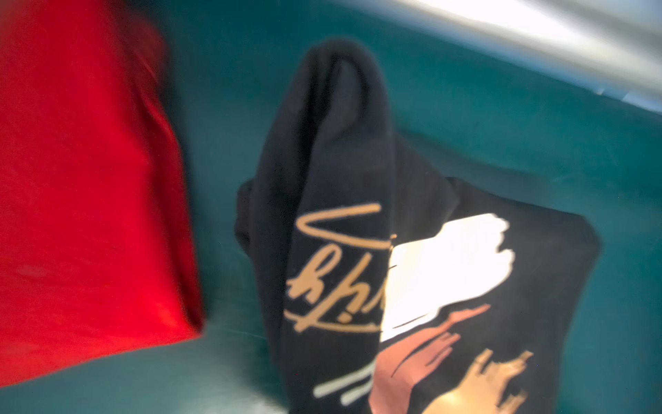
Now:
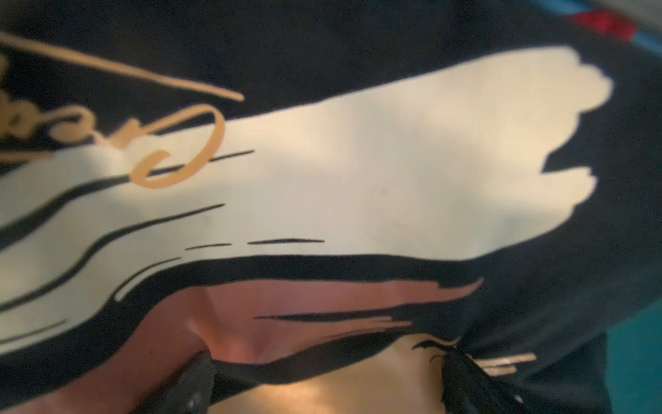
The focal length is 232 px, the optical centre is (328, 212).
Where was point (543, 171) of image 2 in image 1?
moved
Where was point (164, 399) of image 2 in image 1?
moved
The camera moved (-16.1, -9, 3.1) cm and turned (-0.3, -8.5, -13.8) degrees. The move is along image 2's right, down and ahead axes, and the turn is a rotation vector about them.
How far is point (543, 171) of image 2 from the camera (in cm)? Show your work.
Match in image 1: it moved, so can't triangulate
Depth ~ 6.5 cm
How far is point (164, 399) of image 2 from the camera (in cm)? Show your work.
Match in image 1: it moved, so can't triangulate
Depth ~ 6.6 cm
